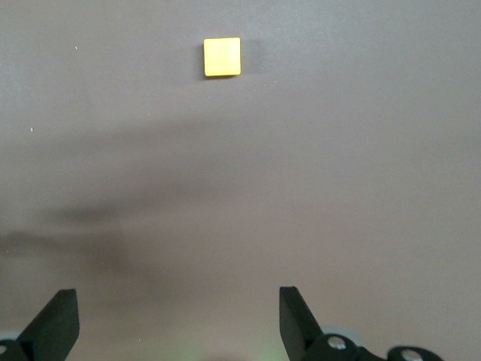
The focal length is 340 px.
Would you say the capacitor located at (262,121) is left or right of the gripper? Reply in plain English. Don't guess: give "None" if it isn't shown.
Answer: None
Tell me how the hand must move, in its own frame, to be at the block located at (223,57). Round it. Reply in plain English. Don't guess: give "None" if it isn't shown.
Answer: Roughly 0.05 m to the right, 0.18 m up and 0.35 m forward.
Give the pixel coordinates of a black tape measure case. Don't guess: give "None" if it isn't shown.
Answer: None
